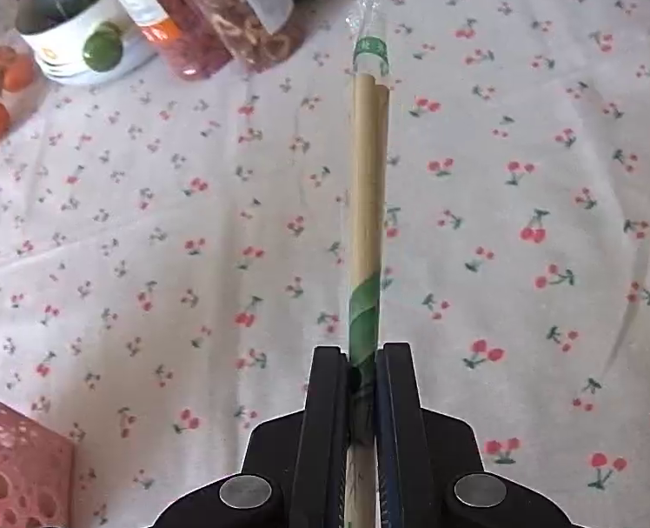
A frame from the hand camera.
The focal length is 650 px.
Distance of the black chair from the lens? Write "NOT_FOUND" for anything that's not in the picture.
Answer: NOT_FOUND
